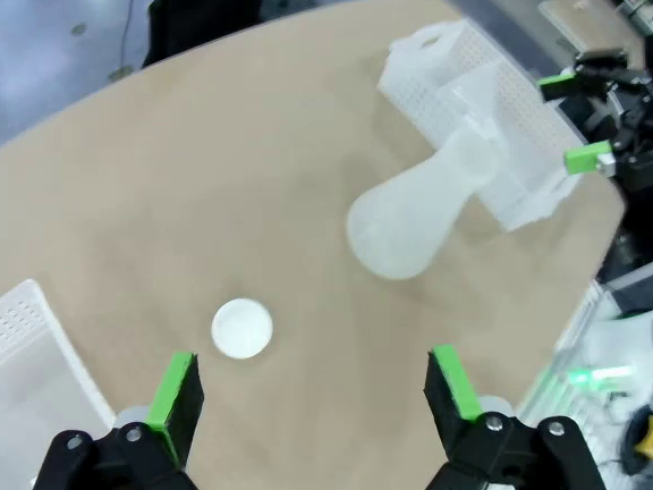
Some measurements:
Guess how far the point at x=557, y=31 is from the lens.
a: 279.0cm b: 392.0cm
-> a
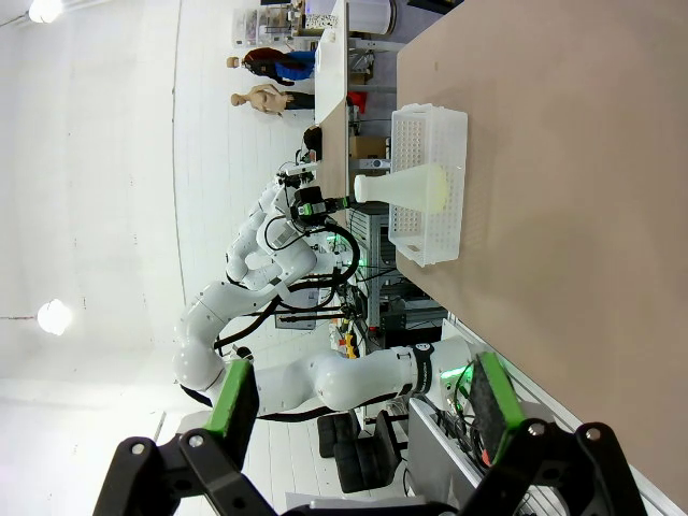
Guess how far the point at x=659, y=79 is from the lens.
a: 15.7cm b: 25.0cm c: 9.9cm
-> b
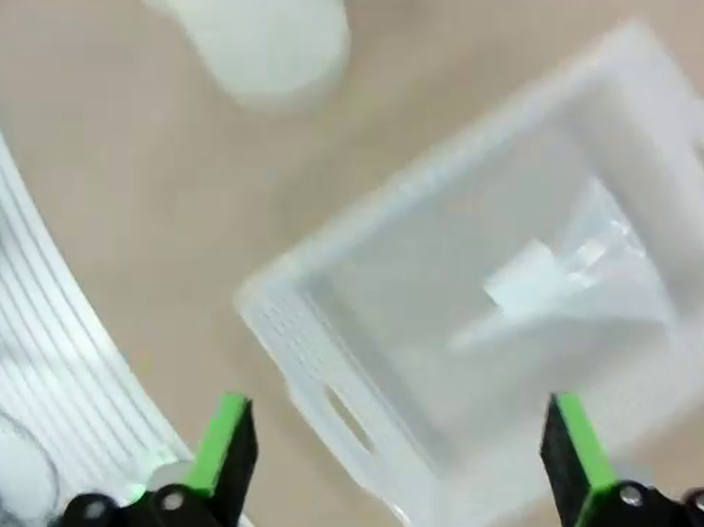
Guess how far the point at x=375, y=84 is from the lens.
a: 61.9cm b: 18.9cm c: 34.2cm d: 112.1cm
-> c
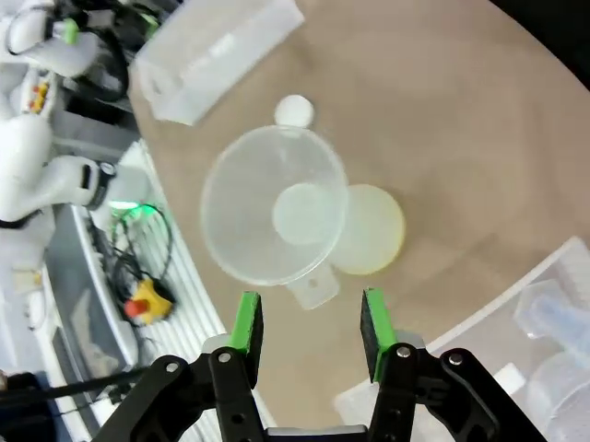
Guess how far the point at x=439, y=214 is from the lens.
a: 24.5cm b: 35.6cm c: 51.6cm d: 75.0cm
-> b
